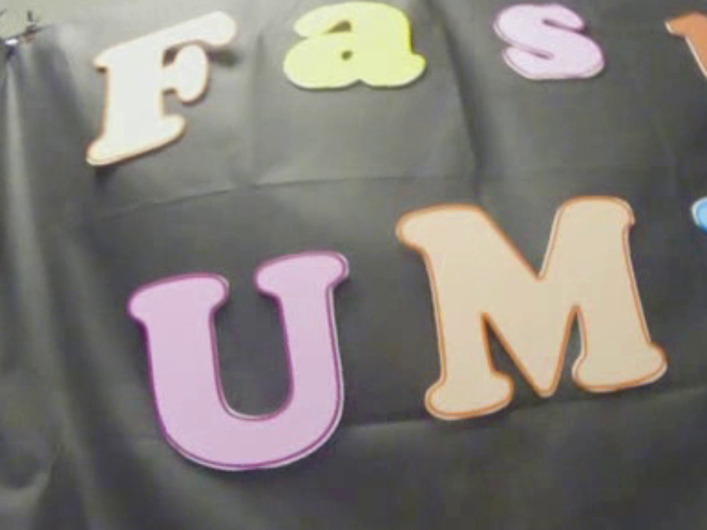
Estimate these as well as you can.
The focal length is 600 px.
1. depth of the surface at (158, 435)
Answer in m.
Approximately 0.717 metres.
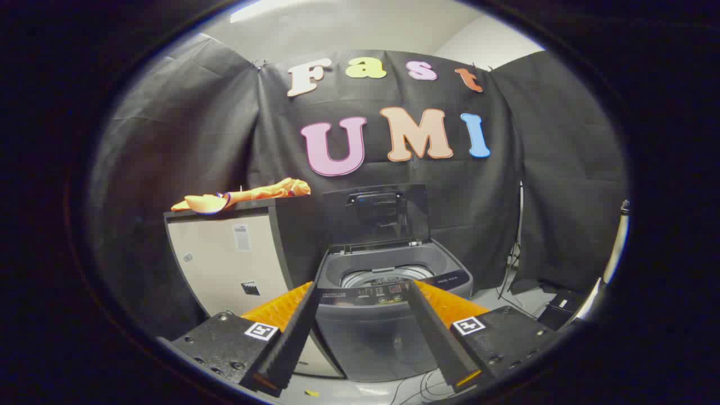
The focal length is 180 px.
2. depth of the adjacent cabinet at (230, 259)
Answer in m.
Approximately 0.336 metres.
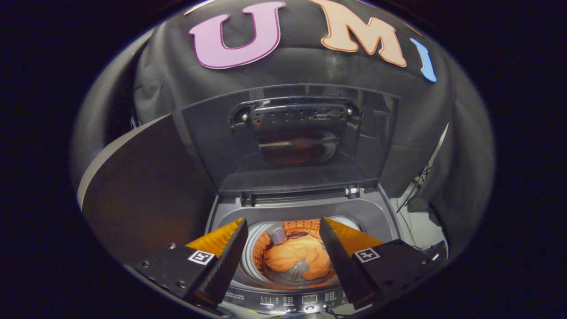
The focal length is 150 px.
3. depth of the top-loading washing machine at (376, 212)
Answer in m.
Approximately 0.242 metres.
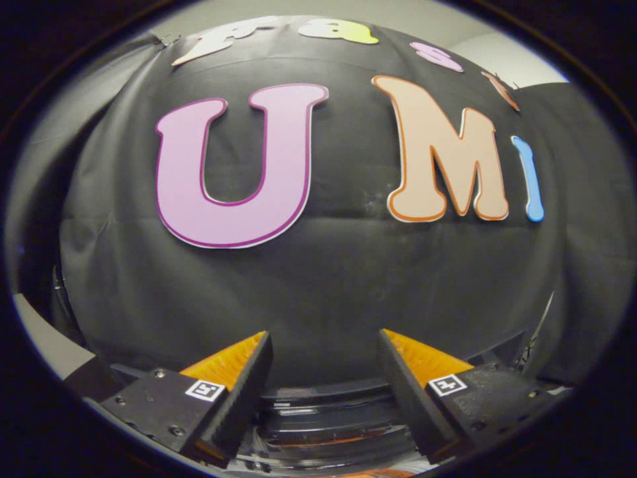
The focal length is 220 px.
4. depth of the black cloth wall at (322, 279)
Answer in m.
Approximately 0.308 metres.
